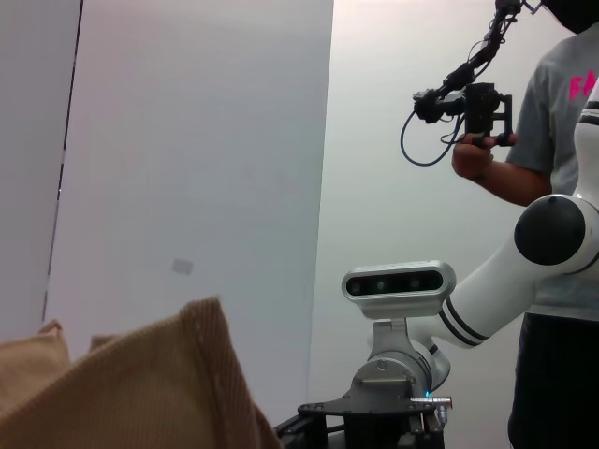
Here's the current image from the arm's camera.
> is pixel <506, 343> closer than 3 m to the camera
Yes
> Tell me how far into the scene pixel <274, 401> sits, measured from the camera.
0.86 m
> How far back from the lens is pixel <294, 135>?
0.91 m
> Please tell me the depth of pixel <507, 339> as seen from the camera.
1.96 m
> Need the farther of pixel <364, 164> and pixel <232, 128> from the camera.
Pixel <364, 164>
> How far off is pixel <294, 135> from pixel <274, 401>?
0.42 m
